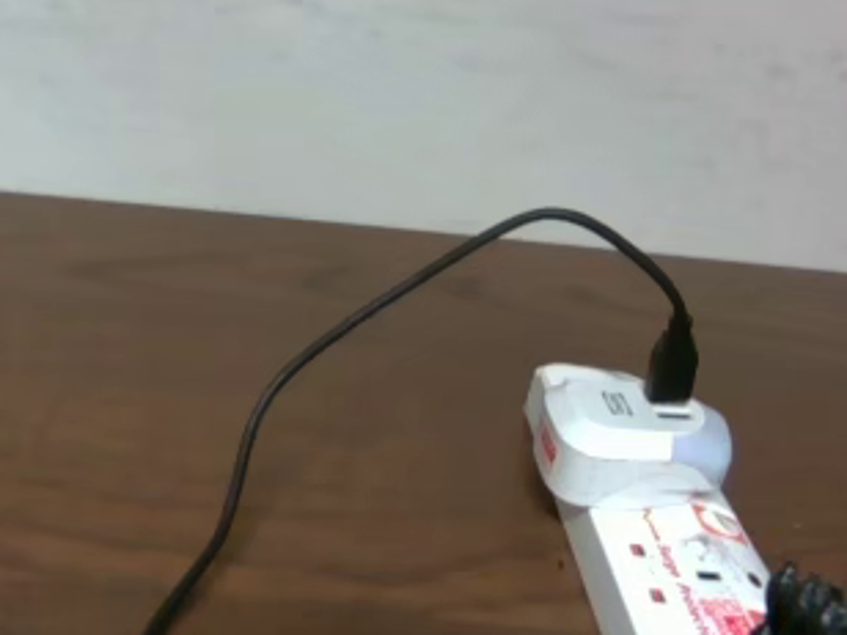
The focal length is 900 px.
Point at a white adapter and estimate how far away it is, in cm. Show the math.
Position in the image: (628, 454)
Edge pixels: (590, 598), (755, 554)
Span in pixels = √((755 - 590)² + (598 - 554)²) = 171 px
Real span ≈ 6.3 cm
Depth = focal length × real span / span in pixels = 900 × 6.3 / 171 = 33.2 cm
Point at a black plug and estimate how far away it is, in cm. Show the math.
Position in the image: (672, 372)
Edge pixels: (666, 402), (683, 313)
Span in pixels = √((683 - 666)² + (402 - 313)²) = 91 px
Real span ≈ 3.6 cm
Depth = focal length × real span / span in pixels = 900 × 3.6 / 91 = 35.6 cm
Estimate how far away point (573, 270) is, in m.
0.570
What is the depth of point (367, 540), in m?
0.351
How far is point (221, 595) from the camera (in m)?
0.321
